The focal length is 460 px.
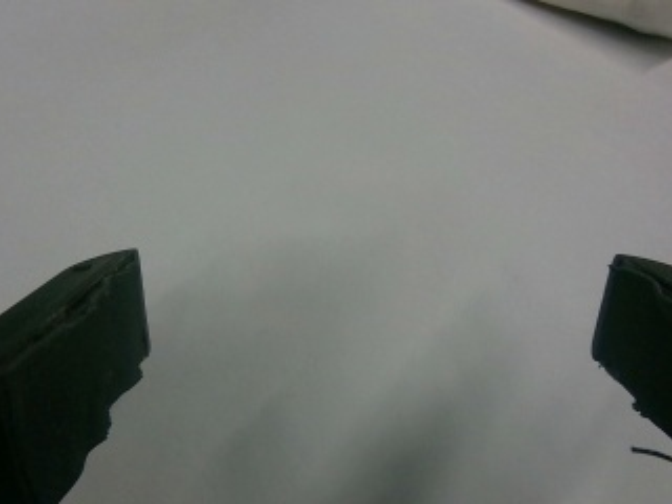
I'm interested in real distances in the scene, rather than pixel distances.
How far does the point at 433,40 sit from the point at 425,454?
0.20 meters

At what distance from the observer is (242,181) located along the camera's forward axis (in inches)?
6.88

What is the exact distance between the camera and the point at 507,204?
0.17 metres

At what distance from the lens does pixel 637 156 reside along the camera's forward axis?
19.5 centimetres

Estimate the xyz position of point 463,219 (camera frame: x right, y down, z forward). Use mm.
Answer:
(47, -12, 170)

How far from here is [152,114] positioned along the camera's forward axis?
7.56 inches

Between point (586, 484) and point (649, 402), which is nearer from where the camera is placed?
point (649, 402)

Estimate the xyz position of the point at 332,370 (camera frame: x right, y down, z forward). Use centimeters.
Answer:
(-0.1, 3.6, 13.7)

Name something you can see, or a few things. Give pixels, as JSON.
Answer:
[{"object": "bag", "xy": [647, 17]}]

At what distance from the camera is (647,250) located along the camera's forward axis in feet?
0.55

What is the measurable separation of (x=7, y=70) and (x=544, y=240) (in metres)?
0.24

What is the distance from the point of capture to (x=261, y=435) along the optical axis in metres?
0.12

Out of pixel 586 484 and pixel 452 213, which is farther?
pixel 452 213

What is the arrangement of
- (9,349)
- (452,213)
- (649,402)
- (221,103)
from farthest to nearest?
(221,103)
(452,213)
(649,402)
(9,349)

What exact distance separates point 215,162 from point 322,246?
2.27 inches

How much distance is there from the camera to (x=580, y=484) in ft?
0.41

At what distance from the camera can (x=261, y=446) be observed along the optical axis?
12.4cm

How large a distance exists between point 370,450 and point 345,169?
104 millimetres
